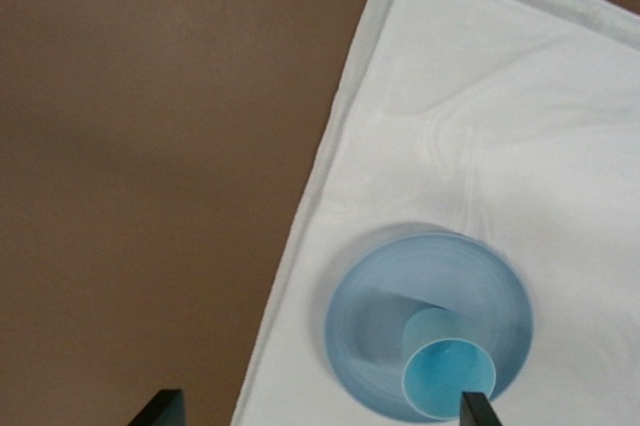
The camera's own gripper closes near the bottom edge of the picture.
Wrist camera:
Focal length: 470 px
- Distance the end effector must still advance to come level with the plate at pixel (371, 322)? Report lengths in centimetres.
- 29.3 centimetres
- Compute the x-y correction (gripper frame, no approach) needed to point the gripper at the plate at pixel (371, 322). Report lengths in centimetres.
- right: 2.9 centimetres, down: 4.3 centimetres
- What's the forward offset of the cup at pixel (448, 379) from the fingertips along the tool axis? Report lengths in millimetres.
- 264 millimetres
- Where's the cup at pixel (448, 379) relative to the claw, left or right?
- right
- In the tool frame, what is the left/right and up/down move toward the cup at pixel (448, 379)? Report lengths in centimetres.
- right: 10.0 centimetres, down: 9.0 centimetres
